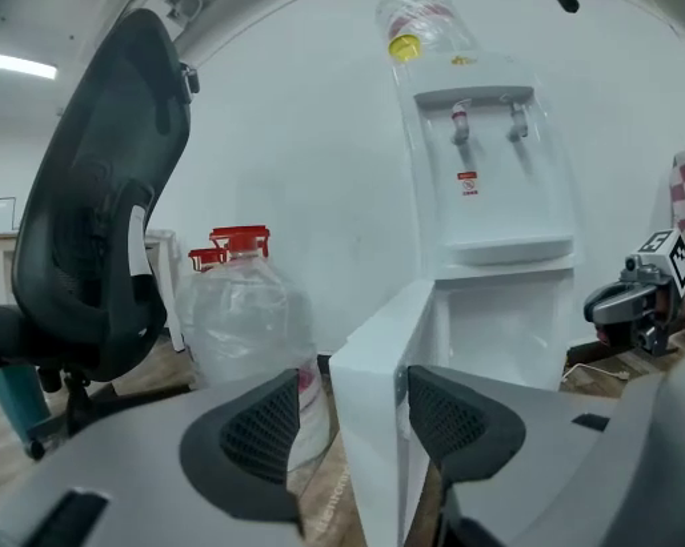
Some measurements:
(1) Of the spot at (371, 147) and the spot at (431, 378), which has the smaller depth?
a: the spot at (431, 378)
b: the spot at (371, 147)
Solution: a: the spot at (431, 378)
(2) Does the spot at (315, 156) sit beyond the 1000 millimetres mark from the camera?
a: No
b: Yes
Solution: a: No
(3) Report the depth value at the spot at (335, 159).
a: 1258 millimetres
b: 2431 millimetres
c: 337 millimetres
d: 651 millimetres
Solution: d: 651 millimetres
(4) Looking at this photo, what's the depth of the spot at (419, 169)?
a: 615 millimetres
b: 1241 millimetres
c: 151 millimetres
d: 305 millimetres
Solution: d: 305 millimetres
